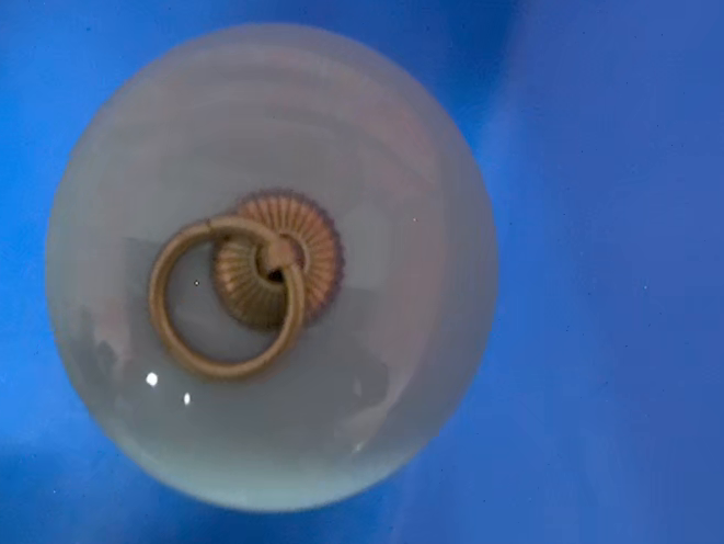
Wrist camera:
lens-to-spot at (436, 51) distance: 0.221 metres
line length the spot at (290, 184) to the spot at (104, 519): 0.139 metres
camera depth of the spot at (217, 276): 0.117 metres
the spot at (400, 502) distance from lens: 0.224 metres
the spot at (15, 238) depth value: 0.204 metres
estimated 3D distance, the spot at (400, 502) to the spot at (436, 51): 0.125 metres
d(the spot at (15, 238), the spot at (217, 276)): 0.118 metres
